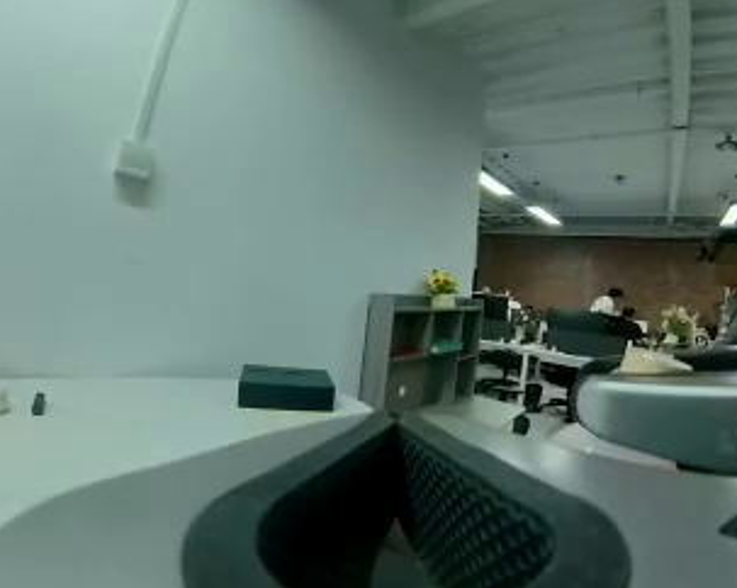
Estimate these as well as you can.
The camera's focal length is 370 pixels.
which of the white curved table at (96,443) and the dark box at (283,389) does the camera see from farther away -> the dark box
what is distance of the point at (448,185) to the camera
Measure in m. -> 1.97 m
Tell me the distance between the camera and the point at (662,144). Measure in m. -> 2.53 m
